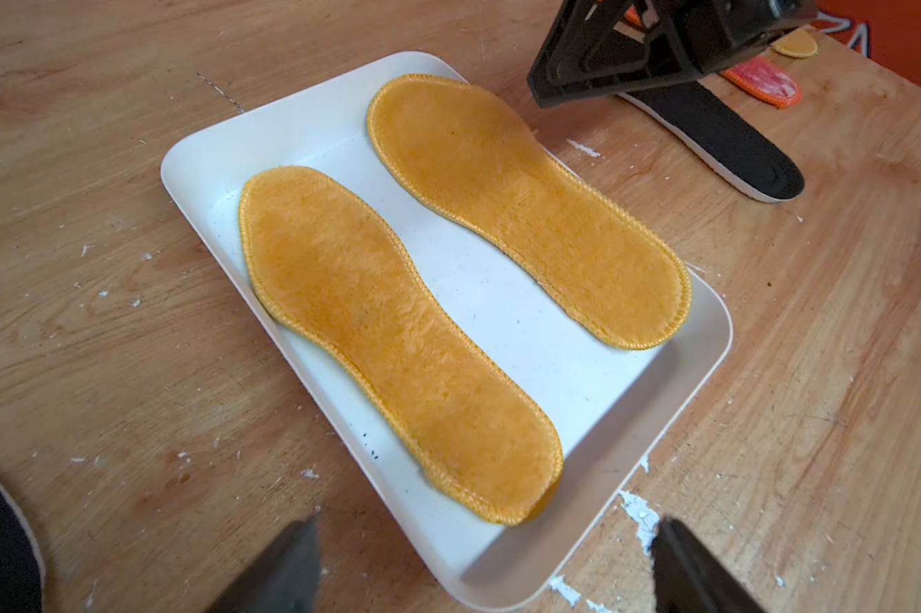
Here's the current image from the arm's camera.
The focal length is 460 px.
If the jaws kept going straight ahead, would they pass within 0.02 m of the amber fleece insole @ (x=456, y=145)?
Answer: nope
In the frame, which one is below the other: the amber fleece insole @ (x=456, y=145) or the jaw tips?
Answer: the jaw tips
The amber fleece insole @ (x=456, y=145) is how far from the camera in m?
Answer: 0.298 m
